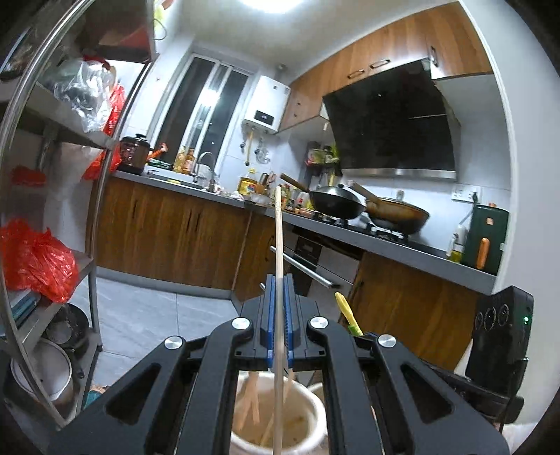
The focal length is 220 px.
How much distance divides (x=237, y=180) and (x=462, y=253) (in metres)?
1.873

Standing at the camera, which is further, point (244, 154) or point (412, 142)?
point (244, 154)

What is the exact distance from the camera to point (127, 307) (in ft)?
3.407

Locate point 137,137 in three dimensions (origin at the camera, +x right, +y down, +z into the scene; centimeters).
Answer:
(-105.8, -69.7, 126.7)

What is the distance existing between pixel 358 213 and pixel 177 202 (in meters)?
1.152

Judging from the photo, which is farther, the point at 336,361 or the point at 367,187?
the point at 367,187

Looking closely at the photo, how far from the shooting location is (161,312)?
115.2 centimetres

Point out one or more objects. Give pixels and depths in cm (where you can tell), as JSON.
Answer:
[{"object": "white round ceramic holder", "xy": [303, 414]}, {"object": "steel shelf rack", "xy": [70, 137]}, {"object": "grey counter", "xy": [403, 249], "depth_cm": 48.8}, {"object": "grey tiled floor", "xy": [147, 312], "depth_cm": 109.2}]

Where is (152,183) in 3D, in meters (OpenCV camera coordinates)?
(-0.819, -0.306, 1.226)

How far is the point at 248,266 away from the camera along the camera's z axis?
1.442 metres

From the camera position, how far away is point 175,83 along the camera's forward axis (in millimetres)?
1644

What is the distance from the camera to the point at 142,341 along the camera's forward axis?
83.8 centimetres

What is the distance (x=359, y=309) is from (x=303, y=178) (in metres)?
1.549

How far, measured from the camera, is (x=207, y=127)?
1.931 m

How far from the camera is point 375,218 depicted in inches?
34.43

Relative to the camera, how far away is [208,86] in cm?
181.9

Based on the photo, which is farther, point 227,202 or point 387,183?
point 227,202

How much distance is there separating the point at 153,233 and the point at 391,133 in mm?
1624
